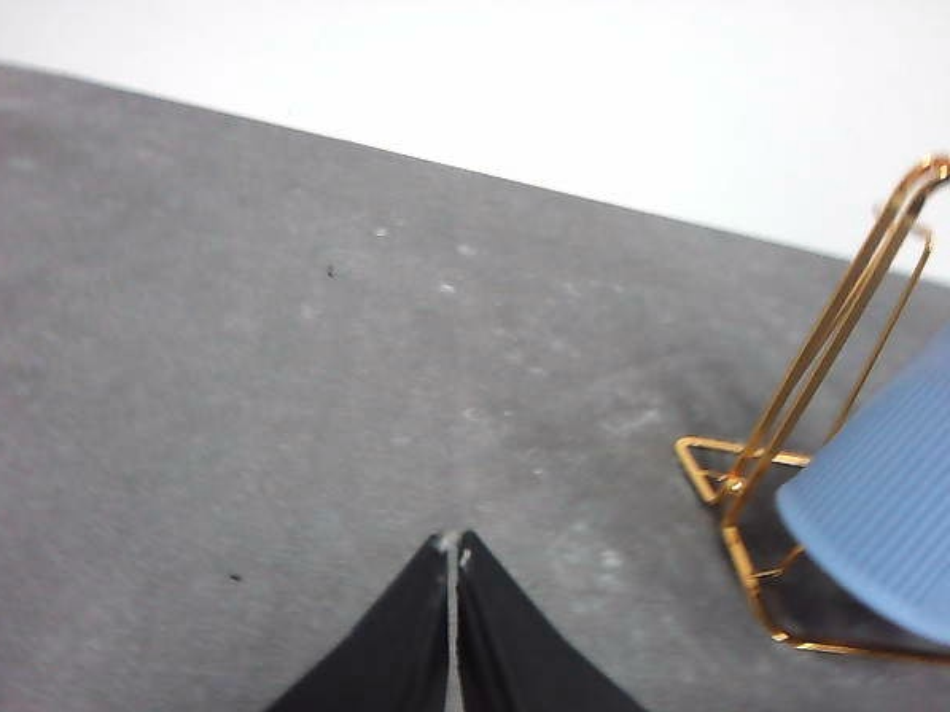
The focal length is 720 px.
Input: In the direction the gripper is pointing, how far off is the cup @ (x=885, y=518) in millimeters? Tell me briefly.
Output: 111 millimetres in the pointing direction.
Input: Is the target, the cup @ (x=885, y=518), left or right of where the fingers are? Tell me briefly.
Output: That's right.
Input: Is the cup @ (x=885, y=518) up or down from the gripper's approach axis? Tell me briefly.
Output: Move the gripper down.
